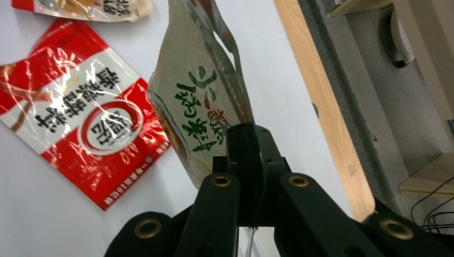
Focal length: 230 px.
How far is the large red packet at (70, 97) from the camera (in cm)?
26.7
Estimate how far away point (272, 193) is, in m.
0.08
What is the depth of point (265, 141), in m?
0.09
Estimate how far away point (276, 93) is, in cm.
42.5
